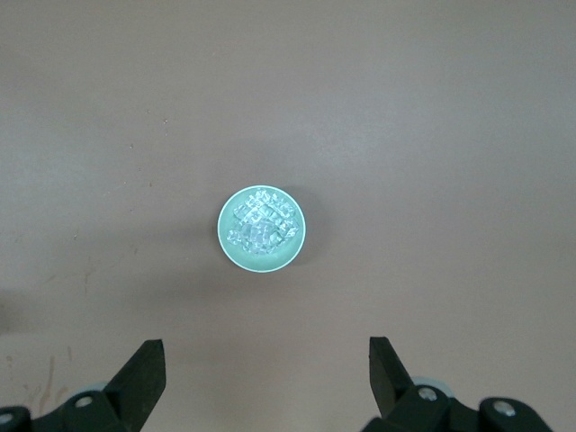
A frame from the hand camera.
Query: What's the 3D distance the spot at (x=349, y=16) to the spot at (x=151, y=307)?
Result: That's roughly 579 mm.
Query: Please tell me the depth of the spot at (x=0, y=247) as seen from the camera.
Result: The spot at (x=0, y=247) sits about 591 mm away.
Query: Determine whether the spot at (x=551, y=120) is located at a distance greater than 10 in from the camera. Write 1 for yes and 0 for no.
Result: 1
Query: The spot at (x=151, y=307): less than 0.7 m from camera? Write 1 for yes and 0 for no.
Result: 1
